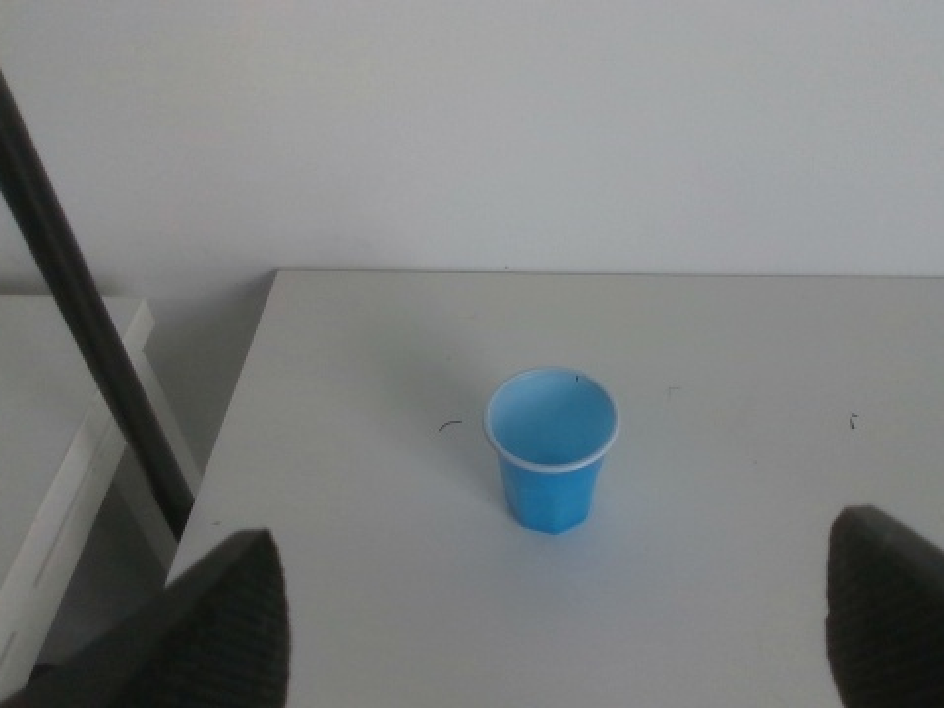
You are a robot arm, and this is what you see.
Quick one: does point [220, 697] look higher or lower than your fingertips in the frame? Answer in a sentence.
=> In the frame, point [220, 697] appears lower than the fingertips.
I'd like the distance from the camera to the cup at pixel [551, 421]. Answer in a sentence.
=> From where the picture was taken, the cup at pixel [551, 421] is about 0.507 m away.
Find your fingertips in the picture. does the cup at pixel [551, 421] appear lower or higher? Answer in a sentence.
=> In the picture, the cup at pixel [551, 421] appears higher than the fingertips.
